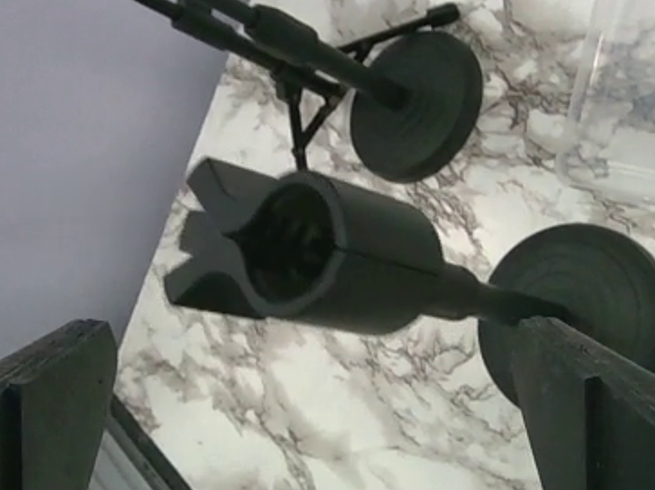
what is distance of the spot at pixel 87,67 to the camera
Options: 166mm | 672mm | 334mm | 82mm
672mm
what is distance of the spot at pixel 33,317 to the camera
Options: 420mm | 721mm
721mm
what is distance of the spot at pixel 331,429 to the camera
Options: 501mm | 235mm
501mm
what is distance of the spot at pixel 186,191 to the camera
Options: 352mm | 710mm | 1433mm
710mm
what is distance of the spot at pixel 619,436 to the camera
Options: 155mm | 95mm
95mm
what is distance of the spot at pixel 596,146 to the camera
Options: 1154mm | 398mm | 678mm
398mm
